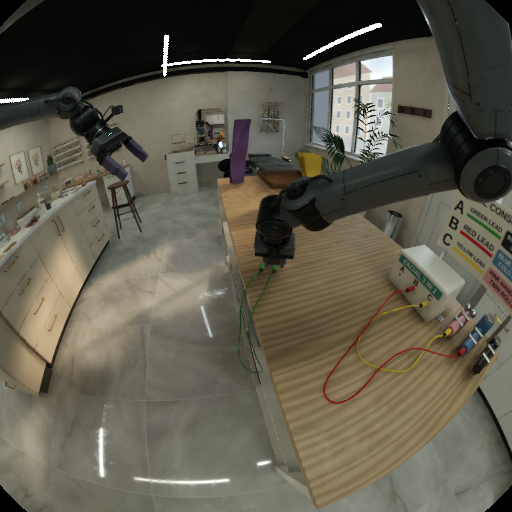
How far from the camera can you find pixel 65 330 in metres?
1.224

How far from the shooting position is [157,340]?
130.4cm

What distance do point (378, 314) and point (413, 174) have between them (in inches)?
16.52

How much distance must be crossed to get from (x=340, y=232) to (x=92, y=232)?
8.282 feet

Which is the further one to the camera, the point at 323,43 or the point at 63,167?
the point at 63,167

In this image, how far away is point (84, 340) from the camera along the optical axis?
1.194 m

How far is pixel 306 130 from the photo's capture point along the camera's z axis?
3.874 m

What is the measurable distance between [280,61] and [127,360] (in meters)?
4.996

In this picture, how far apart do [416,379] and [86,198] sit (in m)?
2.888

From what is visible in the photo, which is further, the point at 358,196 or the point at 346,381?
the point at 346,381

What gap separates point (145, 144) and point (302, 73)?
3.577 m

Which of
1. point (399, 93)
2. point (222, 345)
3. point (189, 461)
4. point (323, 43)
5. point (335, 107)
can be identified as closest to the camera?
point (189, 461)

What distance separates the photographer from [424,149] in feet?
0.546

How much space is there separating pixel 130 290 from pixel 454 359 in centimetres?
221.2

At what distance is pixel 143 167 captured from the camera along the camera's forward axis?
3635 mm

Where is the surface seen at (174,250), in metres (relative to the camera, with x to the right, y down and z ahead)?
(-0.933, -0.063, 2.245)

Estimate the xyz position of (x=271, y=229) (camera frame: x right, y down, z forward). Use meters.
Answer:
(0.028, -0.047, 0.368)

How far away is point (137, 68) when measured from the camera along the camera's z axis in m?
2.166

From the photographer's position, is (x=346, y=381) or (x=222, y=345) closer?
(x=346, y=381)

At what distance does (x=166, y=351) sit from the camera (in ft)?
4.065

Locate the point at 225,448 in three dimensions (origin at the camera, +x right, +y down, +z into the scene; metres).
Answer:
(-0.161, 1.015, 0.748)

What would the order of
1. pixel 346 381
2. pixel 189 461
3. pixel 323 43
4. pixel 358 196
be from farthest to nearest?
pixel 323 43, pixel 189 461, pixel 346 381, pixel 358 196

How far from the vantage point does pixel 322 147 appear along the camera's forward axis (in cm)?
353.5
